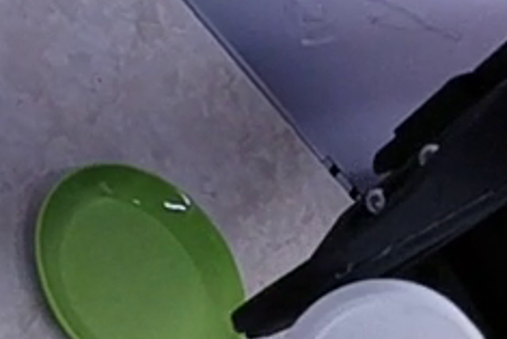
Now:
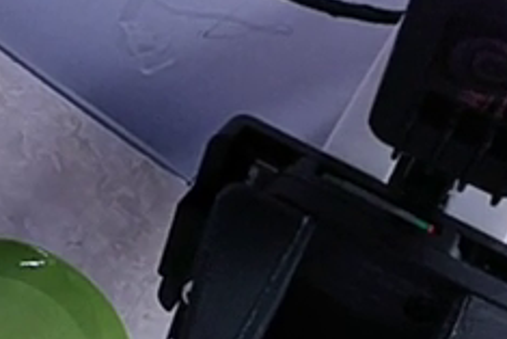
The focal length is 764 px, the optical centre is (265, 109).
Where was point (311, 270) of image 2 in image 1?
moved
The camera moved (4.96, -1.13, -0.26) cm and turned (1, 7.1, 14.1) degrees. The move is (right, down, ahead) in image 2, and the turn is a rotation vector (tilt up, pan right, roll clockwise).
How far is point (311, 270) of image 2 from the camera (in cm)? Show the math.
In image 1: it moved, so can't triangulate
Depth ≈ 16.9 cm
